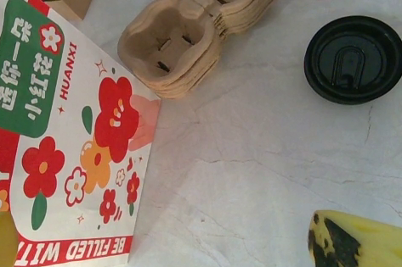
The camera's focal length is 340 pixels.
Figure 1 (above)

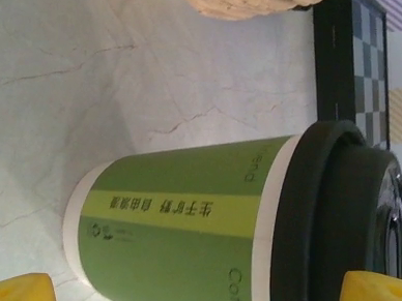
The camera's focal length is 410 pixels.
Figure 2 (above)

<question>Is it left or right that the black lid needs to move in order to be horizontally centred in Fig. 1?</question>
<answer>left</answer>
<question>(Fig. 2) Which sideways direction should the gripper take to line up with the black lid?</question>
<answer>right</answer>
